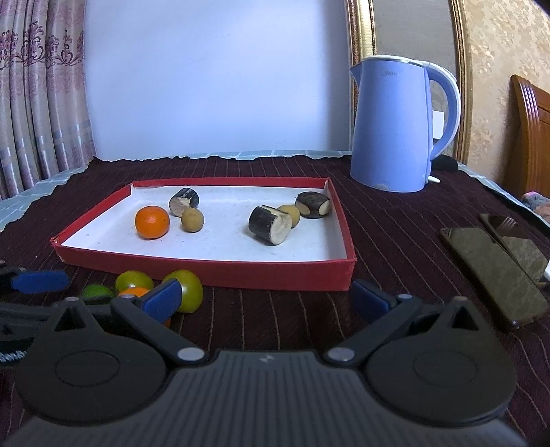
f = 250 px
> Which one is more in the foreground, point column 192, row 124 or point column 265, row 397?
point column 265, row 397
> Which one is more in the foreground, point column 465, row 85 or point column 373, row 212?
point column 373, row 212
> Which one is more in the foreground, point column 248, row 28 or point column 101, row 96?
point column 248, row 28
> From where this photo was taken, how far away is point column 196, row 330?
around 171 mm
> Now find how far point column 465, row 85 is from point column 196, row 330.
around 927 mm
